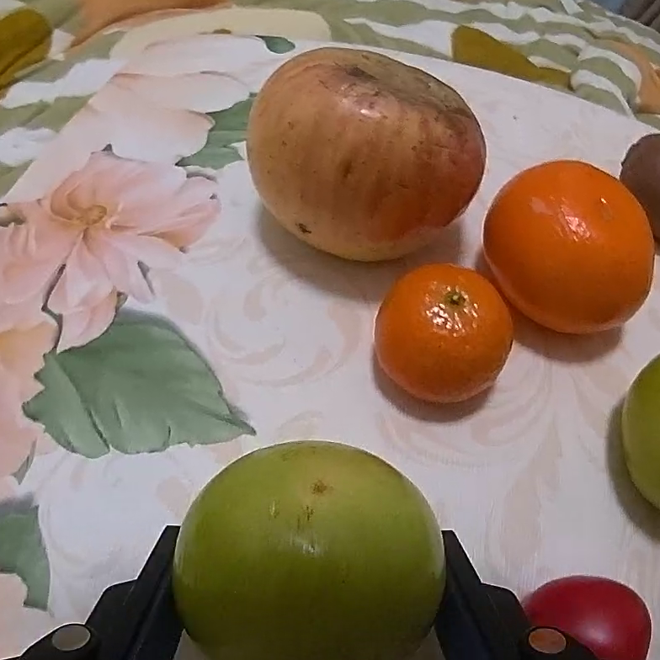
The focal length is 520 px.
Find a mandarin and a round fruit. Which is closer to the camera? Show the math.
Mandarin: at (569, 247), depth ≈ 12.5 cm
Round fruit: at (307, 555), depth ≈ 7.6 cm
Comparison: 7.6 < 12.5
Closer: round fruit
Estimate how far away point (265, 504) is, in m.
0.08
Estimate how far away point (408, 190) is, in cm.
12.2
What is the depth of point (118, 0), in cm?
55.3
